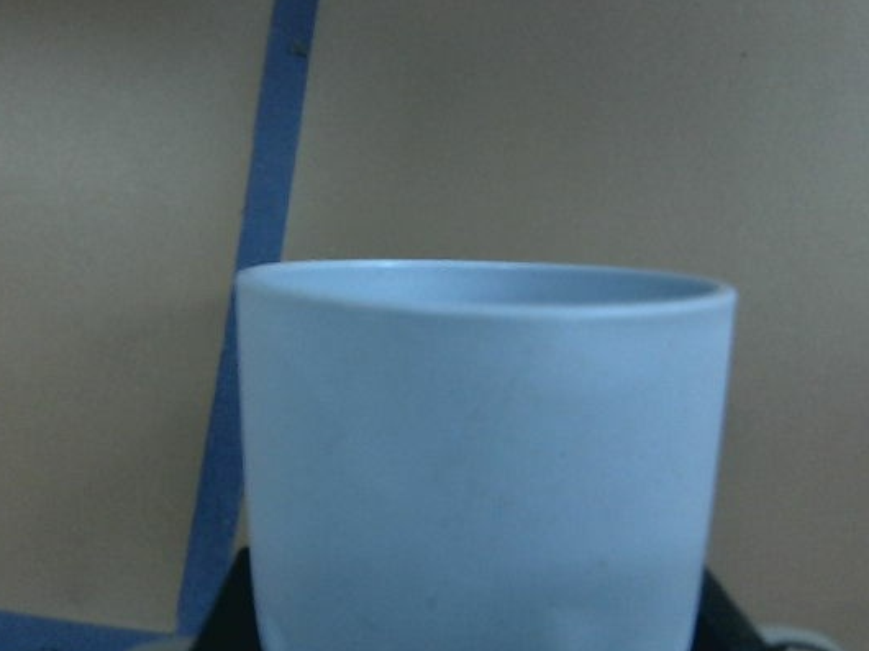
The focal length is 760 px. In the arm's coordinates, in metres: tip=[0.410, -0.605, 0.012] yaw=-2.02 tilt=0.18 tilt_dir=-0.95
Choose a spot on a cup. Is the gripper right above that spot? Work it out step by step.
Cup: at (481, 441)
Where the gripper would land: (458, 575)
Error right in the image ≈ -0.005 m (as if seen from straight overhead; perspective puts the point's pixel right of the landing spot)
Error up in the image ≈ 0.036 m
Image right, in the arm's axes = (cos(yaw), sin(yaw)) = (cos(-2.02), sin(-2.02)) = (-0.434, -0.901)
Image up, in the arm's axes = (-sin(yaw), cos(yaw)) = (0.901, -0.434)
Move = error right · image right + error up · image up = -0.005 · (-0.434, -0.901) + 0.036 · (0.901, -0.434) = (0.035, -0.011) m
Goal = tip + move = (0.410, -0.605) + (0.035, -0.011) = (0.445, -0.616) m
Distance to move = √(0.035² + (-0.011)²) = 0.037 m
Lined up (within 0.02 m)? 0.037 ≥ 0.02, so no
